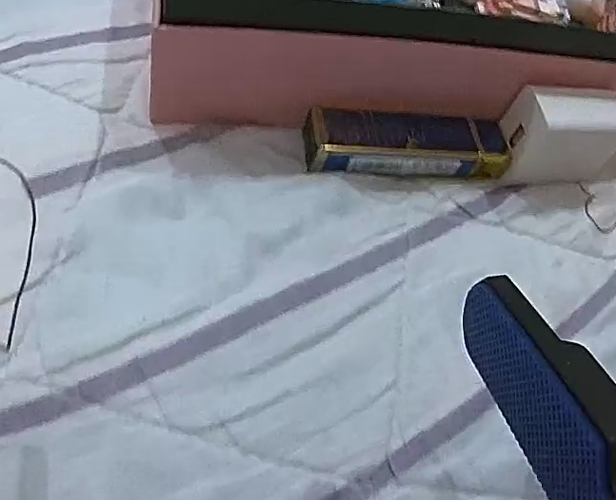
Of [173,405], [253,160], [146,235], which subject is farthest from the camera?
[253,160]

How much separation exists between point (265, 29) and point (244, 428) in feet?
0.39

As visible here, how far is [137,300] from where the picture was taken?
0.17m

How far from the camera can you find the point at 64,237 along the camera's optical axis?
0.553ft

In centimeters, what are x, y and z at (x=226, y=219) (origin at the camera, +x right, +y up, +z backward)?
(-2.6, 1.0, -18.7)

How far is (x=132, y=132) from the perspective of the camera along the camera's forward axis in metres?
0.19

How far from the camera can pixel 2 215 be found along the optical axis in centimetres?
16.5

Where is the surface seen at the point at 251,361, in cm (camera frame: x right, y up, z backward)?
(-1.5, -3.3, -16.8)

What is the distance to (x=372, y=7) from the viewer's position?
0.17m

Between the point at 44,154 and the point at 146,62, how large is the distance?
0.06 meters

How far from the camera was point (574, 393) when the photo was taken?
8.3cm

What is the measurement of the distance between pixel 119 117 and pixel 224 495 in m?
0.13

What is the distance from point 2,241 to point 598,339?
20.7 centimetres

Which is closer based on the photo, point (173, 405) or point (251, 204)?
point (173, 405)

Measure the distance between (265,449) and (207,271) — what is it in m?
0.06

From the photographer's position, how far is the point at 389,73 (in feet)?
0.63

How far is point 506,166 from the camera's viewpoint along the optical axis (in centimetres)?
22.0

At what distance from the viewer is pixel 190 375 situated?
0.16 meters

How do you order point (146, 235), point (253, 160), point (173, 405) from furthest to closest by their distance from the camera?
point (253, 160) → point (146, 235) → point (173, 405)

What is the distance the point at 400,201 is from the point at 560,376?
0.419 feet

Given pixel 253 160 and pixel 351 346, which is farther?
pixel 253 160

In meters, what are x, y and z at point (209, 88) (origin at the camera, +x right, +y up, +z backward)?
(-0.032, 0.053, -0.188)

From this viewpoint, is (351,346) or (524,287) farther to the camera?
(524,287)
